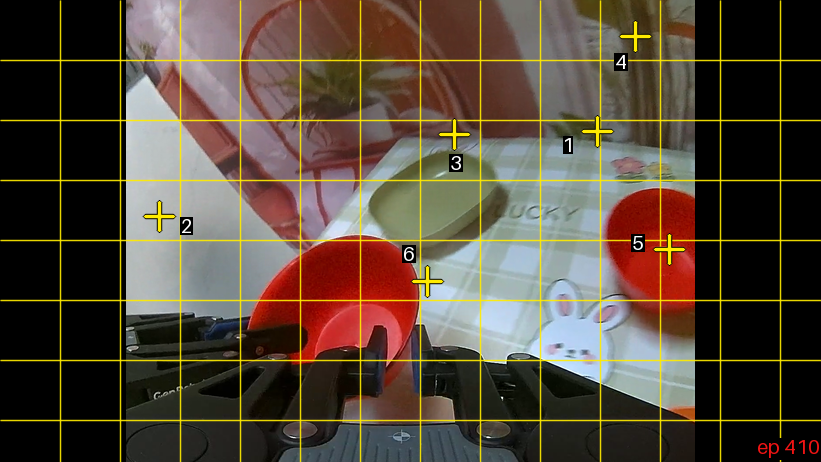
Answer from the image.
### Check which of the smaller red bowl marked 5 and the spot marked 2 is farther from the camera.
spot marked 2

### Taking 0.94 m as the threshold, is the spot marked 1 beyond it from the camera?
no

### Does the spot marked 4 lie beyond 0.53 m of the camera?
no

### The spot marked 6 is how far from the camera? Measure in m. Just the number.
0.334

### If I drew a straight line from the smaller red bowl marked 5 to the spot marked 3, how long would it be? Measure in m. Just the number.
0.407

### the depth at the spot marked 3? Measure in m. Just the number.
0.559

